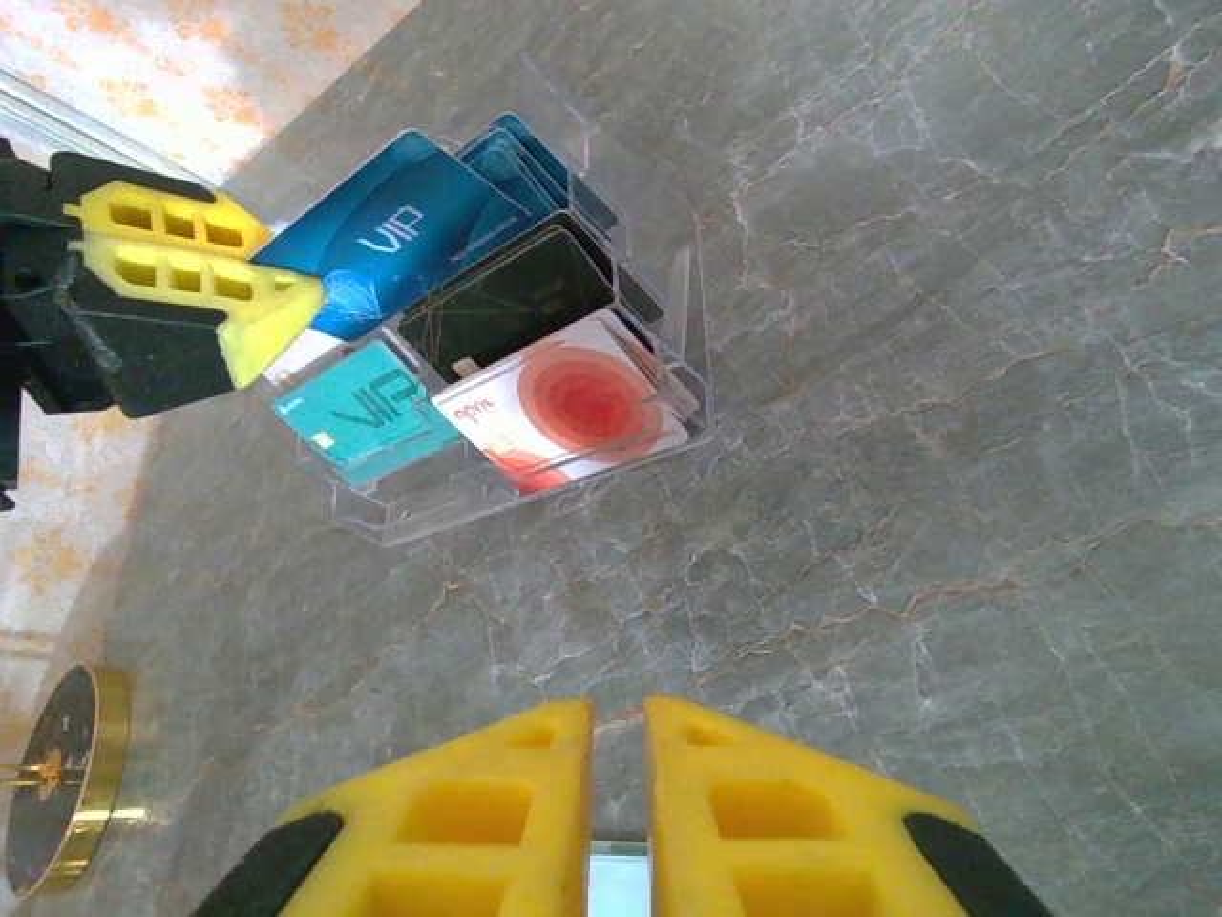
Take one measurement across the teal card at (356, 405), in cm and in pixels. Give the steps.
Real size ≈ 5.6 cm
Endpoints: (330, 365), (398, 469)
Apparent size = √((398 - 330)² + (469 - 365)²) = 124 px
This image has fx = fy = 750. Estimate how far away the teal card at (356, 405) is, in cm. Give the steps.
Distance from the camera = focal length · real size / apparent size = 750 · 5.6 / 124 = 33.9 cm
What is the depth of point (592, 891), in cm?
23.7
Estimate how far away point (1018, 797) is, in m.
0.18
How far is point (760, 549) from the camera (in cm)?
24.1
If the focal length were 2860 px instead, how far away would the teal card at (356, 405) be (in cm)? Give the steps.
Distance from the camera = focal length · real size / apparent size = 2860 · 5.6 / 124 = 129.2 cm
